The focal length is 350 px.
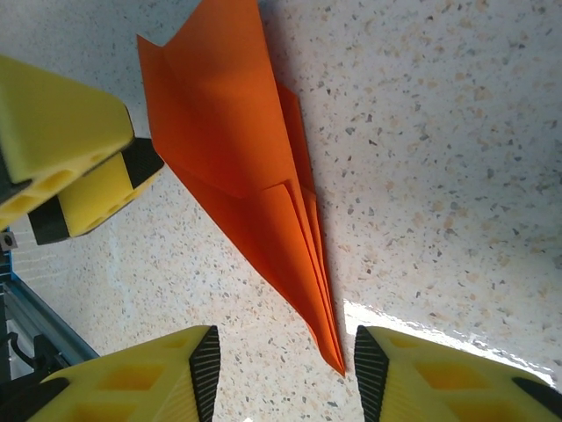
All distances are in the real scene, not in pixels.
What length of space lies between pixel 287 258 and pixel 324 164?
5.0 centimetres

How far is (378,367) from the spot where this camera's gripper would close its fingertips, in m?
0.028

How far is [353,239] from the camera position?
152 millimetres

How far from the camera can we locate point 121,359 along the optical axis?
70 mm

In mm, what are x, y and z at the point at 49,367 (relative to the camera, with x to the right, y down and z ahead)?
(-308, 203, 451)

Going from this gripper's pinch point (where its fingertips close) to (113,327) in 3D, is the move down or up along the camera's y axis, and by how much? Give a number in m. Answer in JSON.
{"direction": "down", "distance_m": 0.074}

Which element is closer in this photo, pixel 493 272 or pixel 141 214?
pixel 493 272

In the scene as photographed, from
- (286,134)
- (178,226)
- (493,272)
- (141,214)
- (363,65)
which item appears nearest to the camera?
(493,272)

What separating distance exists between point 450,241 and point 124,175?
0.507 feet

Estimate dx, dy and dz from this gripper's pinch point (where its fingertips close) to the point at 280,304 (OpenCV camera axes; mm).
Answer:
(-2, 14, 91)

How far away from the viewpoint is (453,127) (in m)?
0.122

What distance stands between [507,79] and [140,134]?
23.8 cm

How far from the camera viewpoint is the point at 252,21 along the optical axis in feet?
0.544

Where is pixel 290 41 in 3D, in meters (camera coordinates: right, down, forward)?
(0.004, -0.083, 0.165)

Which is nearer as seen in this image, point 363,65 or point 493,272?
point 493,272

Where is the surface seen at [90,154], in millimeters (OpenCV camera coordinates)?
(-57, -18, 102)

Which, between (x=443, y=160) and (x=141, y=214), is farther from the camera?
(x=141, y=214)

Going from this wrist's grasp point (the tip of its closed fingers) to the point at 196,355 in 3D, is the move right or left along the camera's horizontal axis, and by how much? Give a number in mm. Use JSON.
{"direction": "left", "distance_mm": 20}

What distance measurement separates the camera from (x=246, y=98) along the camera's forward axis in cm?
17.6

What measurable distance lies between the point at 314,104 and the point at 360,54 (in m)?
0.029

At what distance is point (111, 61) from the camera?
0.930 feet

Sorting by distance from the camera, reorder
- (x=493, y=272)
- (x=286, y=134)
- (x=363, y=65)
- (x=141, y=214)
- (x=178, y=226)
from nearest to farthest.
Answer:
(x=493, y=272) < (x=363, y=65) < (x=286, y=134) < (x=178, y=226) < (x=141, y=214)

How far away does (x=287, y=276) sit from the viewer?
172mm

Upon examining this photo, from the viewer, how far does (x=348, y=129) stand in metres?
0.149

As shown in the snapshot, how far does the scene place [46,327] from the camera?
0.474 metres

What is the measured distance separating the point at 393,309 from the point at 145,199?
0.203m

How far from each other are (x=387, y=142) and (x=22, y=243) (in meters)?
0.594
